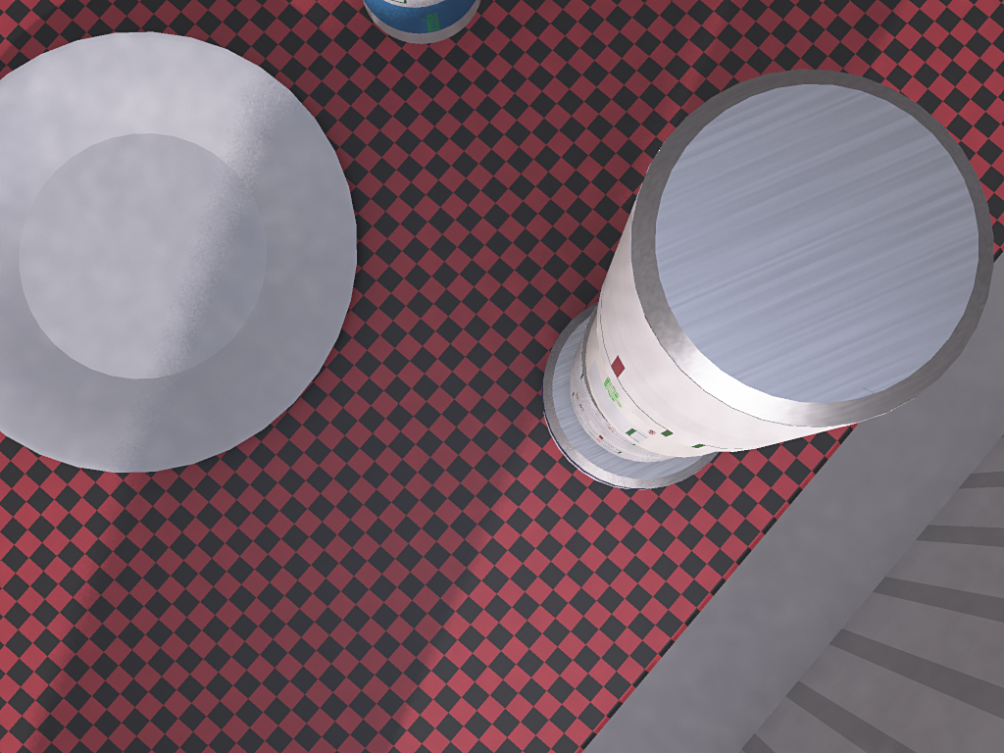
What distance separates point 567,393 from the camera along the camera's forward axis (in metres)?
0.628

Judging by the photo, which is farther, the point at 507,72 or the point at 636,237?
the point at 507,72

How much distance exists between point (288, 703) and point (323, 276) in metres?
0.191

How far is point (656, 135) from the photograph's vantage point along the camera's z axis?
0.674 meters

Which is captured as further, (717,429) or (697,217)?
(717,429)

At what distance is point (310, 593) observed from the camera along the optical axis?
65.7 cm

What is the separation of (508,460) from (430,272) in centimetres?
9.3

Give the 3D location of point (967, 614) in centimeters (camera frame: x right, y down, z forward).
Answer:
(31.5, 16.1, 99.3)

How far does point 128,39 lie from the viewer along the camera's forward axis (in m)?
0.661

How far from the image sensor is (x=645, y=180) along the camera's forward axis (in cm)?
26.8

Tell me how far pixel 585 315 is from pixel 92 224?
22.9 cm

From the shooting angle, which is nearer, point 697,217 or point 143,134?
point 697,217

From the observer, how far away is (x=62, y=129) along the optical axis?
66.8 cm

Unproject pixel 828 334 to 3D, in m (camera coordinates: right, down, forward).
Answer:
(0.058, -0.007, 0.262)

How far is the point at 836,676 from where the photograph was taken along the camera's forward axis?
1159 millimetres

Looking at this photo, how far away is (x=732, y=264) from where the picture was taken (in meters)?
0.263

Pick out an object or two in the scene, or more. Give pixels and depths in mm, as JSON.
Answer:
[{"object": "can", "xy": [794, 264], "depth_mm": 263}]

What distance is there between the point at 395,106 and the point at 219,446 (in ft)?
0.575
